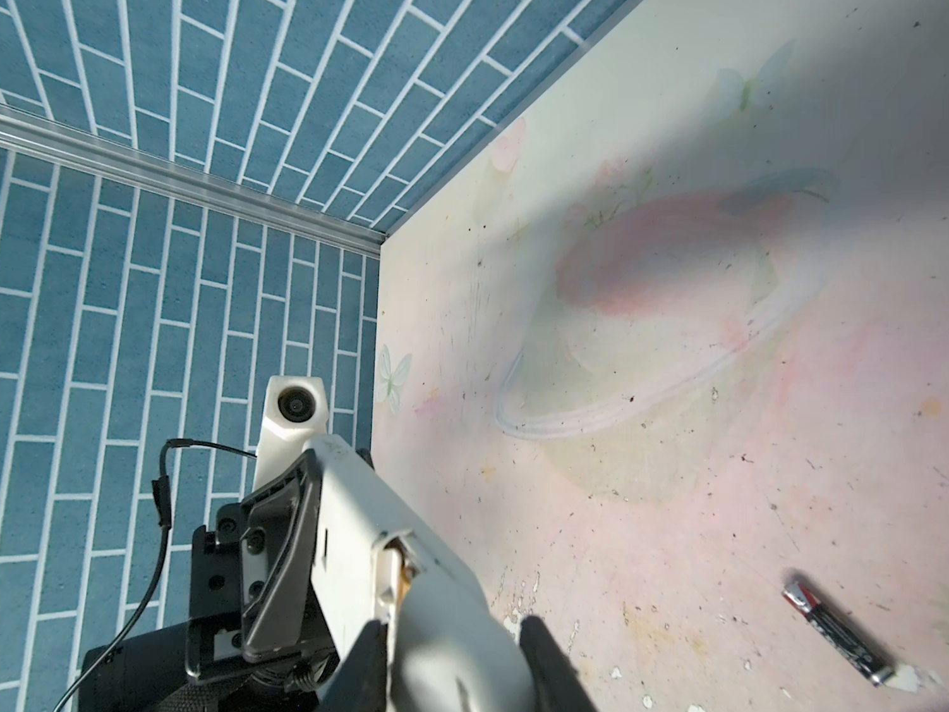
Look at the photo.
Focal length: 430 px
How much more forward travel do the fingers need to be level with the battery at [855, 649]?
[A] 33 mm
[B] 56 mm
[C] 156 mm
[D] 93 mm
[B]

by how far is the battery at [855, 649] above or below the gripper axis in the wrist cam image
[A] 88 mm up
[B] 88 mm down
[B]

Please say if the battery at [855, 649] is on the left or right of the tool.
[A] left
[B] right
[B]

